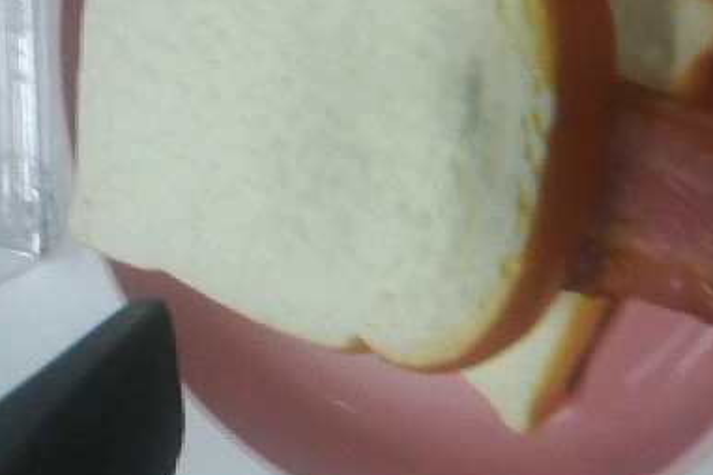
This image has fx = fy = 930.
1. How do I reposition the tool tip sideways and up or down so it's aimed at the bread slice at (345, 68)?
a. left 2.0 cm, up 1.7 cm
b. right 2.0 cm, up 1.7 cm
a
2. Left or right of the gripper: the bacon?
a. right
b. left
a
3. How far forward until the jaws are level with the bread slice at (345, 68)?
a. 6.6 cm
b. 11.8 cm
a
